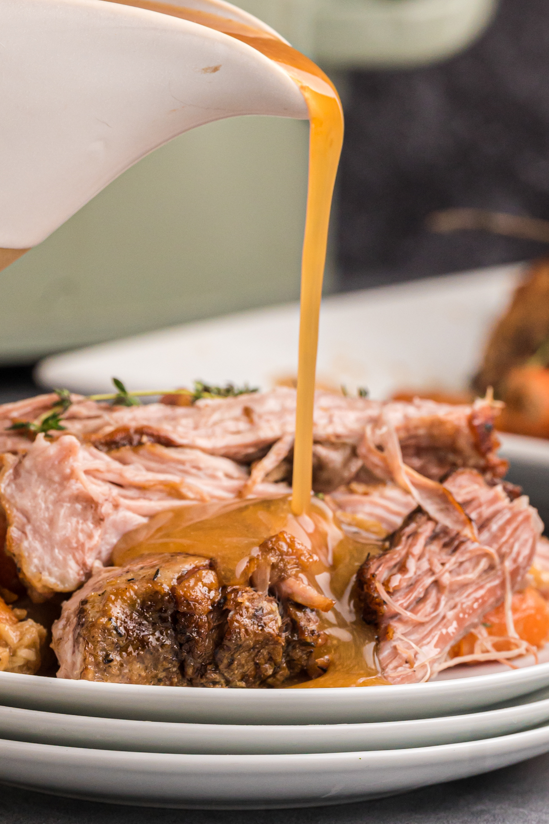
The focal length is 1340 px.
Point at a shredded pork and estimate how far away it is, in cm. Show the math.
Position in the image: (446, 577)
Endpoints: (378, 659), (522, 496)
Apparent span = sqrt((522 - 378)^2 + (659 - 496)^2) = 217 px
Real span ≈ 6.8 cm
Depth = focal length * real span / apparent span = 1340 * 6.8 / 217 = 42.0 cm
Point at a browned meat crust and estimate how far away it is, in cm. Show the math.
Position in the image: (184, 630)
Endpoints: (58, 620), (325, 640)
Apparent span = sqrt((325 - 58)^2 + (640 - 620)^2) = 268 px
Real span ≈ 7.6 cm
Depth = focal length * real span / apparent span = 1340 * 7.6 / 268 = 38.0 cm
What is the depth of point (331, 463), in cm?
46.3
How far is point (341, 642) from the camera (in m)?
0.395
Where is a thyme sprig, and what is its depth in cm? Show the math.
Position in the image: (121, 400)
Endpoints: (10, 427), (255, 387)
Apparent span = sqrt((255 - 10)^2 + (427 - 387)^2) = 248 px
Real span ≈ 8.7 cm
Depth = focal length * real span / apparent span = 1340 * 8.7 / 248 = 47.0 cm
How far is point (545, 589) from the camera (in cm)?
46.4
